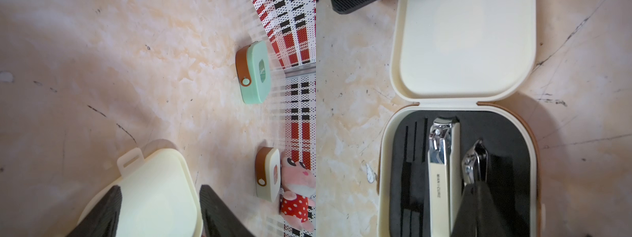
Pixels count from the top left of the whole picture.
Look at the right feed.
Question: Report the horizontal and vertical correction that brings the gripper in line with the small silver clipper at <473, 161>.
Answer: left: 0.1 cm, then up: 1.6 cm

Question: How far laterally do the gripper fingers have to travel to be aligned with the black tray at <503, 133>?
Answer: right: 1.7 cm

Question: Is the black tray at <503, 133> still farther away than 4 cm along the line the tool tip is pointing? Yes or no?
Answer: no

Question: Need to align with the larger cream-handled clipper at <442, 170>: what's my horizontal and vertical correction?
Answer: left: 1.9 cm, then up: 0.9 cm

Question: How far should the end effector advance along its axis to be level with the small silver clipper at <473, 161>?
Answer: approximately 1.0 cm

